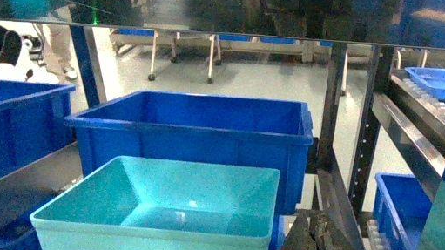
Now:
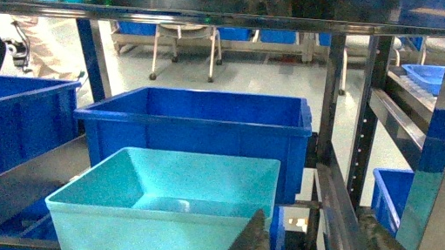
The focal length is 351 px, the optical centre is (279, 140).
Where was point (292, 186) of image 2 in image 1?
[292, 196]
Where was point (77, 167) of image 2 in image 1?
[70, 174]
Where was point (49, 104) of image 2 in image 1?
[41, 109]
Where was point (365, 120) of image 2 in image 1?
[367, 125]
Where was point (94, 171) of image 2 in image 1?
[85, 182]
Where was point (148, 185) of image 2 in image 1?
[143, 195]
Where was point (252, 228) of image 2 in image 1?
on the gripper
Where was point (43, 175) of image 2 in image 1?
[34, 184]
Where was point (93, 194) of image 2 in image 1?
[83, 208]
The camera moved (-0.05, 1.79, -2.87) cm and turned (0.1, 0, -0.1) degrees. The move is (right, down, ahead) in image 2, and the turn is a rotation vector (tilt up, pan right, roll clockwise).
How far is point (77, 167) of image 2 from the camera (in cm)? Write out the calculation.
Same point in image 1: (70, 174)
Lens distortion: small
With the camera's turn undone = (70, 174) rotated by (-0.1, 0, 0.1) degrees = (70, 174)
Parallax in x = 70 − 77 = -7 px, too small to triangulate
Depth ≈ 89.7 cm
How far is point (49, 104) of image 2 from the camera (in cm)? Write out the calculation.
Same point in image 1: (41, 109)
Lens distortion: small
With the camera's turn undone = (41, 109) rotated by (-0.1, 0, 0.1) degrees = (41, 109)
Parallax in x = 41 − 49 = -8 px, too small to triangulate
Depth ≈ 93.1 cm
